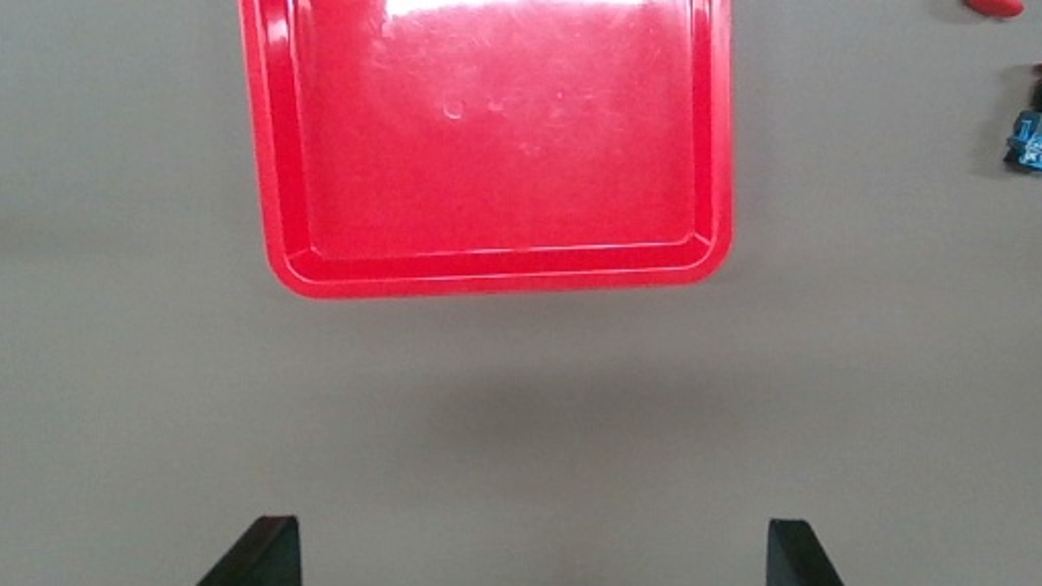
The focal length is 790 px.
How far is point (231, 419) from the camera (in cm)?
60.6
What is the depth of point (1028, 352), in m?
0.612
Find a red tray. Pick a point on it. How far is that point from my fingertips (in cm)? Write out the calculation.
Where the fingertips would meet: at (536, 536), depth: about 16.4 cm
Red tray: at (491, 86), depth: about 56.6 cm
Ahead = object depth - fingertip depth = 56.6 - 16.4 = 40.2 cm
Right of the fingertips: about -5.8 cm
Down from the fingertips: about -17.0 cm
Total distance = sqrt(ahead^2 + right^2 + down^2) = sqrt(40.2^2 + (-5.8)^2 + (-17.0)^2) = 44.0 cm
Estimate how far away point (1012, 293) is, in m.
0.604
